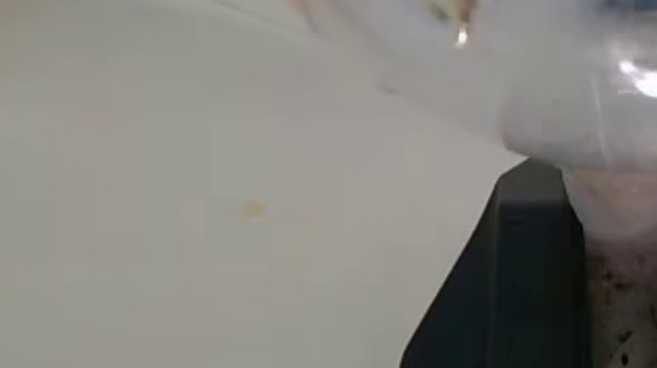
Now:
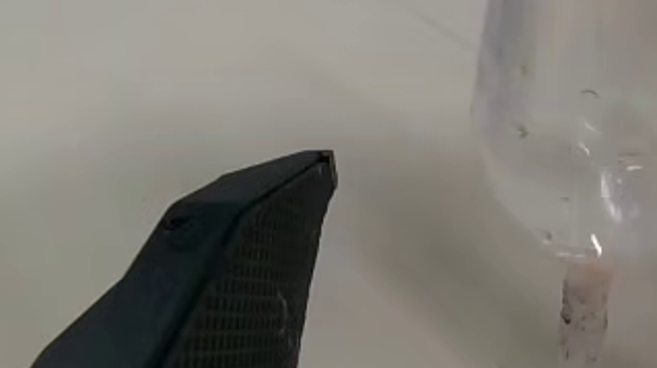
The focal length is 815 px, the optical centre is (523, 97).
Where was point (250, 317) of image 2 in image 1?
on the gripper
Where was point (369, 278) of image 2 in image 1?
out of view
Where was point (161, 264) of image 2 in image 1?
on the gripper
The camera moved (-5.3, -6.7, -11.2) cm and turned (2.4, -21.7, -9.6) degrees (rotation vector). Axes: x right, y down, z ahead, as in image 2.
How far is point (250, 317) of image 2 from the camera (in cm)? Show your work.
Same point in image 1: it moves with the camera, so can't triangulate
Depth: about 7.5 cm
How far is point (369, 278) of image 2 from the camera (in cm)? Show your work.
Same point in image 1: out of view, so can't triangulate
Depth: about 32.5 cm
